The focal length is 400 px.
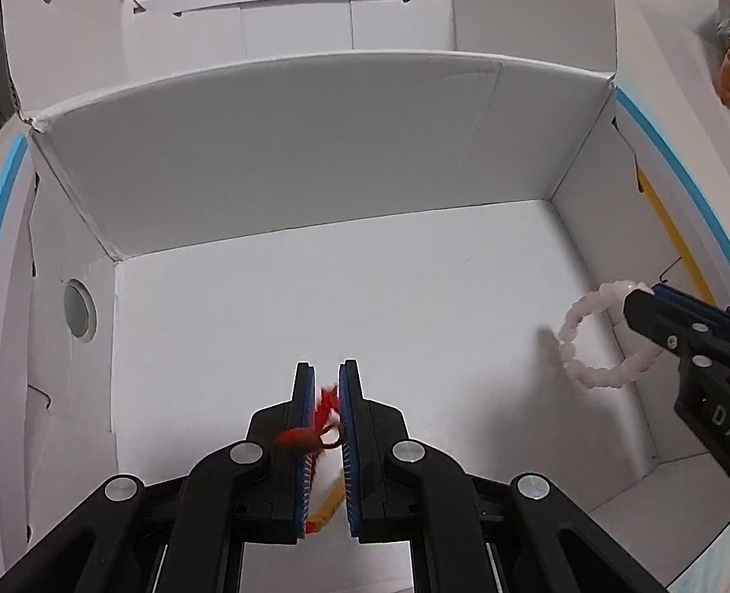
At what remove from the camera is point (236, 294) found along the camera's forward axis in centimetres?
22.7

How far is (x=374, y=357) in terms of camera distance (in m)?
0.220

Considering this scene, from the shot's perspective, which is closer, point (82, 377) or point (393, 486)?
point (393, 486)

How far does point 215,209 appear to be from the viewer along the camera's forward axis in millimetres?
216

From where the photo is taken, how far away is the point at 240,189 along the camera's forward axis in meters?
0.209

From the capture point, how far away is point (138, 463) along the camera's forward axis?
0.176 m

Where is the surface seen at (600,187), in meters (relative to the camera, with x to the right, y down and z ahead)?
(0.164, -0.072, 0.235)

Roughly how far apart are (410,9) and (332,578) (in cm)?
47.9

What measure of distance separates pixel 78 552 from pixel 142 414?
165 millimetres

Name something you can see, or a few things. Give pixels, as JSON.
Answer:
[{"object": "pink bead bracelet", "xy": [598, 333]}]

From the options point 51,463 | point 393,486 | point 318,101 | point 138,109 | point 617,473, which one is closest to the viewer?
point 393,486

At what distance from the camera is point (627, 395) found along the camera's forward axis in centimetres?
22.3

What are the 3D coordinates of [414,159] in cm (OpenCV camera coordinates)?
(3.0, -7.9, 22.4)

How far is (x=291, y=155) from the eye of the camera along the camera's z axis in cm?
19.9

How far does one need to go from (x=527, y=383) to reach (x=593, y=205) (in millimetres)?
134

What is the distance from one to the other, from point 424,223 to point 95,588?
0.260 metres

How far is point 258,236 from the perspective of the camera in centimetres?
24.7

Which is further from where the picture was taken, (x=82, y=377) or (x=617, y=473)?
(x=617, y=473)
